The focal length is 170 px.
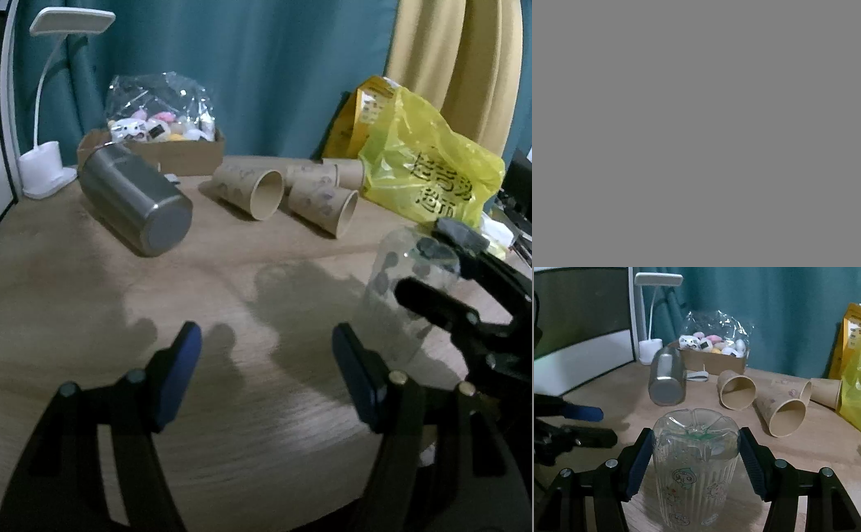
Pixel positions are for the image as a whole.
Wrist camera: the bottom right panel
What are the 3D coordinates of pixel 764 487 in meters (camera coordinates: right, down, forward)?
(0.032, 0.042, 0.068)

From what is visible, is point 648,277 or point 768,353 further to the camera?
point 768,353

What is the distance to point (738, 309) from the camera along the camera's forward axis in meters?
0.467

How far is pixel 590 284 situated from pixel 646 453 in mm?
531

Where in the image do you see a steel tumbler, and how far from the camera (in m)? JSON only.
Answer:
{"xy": [666, 382], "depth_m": 0.310}

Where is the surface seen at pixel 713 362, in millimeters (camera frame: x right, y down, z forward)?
(46, -103, 463)

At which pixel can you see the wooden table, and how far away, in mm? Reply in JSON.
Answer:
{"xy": [821, 453], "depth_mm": 205}

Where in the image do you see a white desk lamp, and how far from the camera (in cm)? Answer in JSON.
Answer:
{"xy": [651, 316], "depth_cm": 54.3}

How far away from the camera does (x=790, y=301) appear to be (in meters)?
0.378

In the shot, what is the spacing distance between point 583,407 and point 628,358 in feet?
1.476

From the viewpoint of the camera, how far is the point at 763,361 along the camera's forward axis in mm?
525

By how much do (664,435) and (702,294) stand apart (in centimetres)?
52.3

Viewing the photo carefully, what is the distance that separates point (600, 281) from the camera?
0.366 m

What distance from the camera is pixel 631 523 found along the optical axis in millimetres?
138

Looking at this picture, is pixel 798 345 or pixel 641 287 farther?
pixel 641 287

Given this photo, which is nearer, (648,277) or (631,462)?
(631,462)

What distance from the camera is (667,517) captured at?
0.118m

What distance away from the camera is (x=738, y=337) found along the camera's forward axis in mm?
468

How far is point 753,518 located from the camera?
14.3 centimetres

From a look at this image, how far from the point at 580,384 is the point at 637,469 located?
0.483 metres

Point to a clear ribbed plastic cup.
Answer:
(695, 470)
